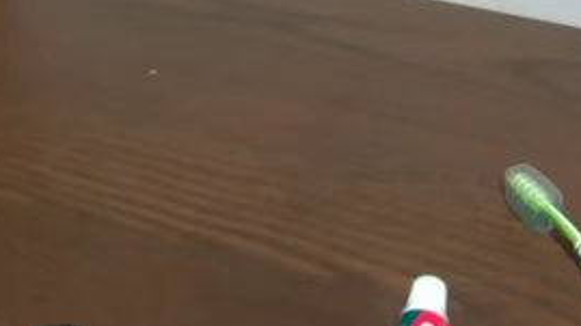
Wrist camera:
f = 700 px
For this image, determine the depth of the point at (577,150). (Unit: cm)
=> Estimated at 42.5 centimetres.
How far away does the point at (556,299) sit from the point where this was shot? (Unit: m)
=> It's roughly 0.324 metres from the lens.
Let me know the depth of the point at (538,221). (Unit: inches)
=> It's roughly 14.0 inches from the lens.
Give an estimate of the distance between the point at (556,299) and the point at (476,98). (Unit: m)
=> Around 0.185 metres.
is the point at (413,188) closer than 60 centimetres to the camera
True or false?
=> true
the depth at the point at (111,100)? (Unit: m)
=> Close to 0.461 metres.
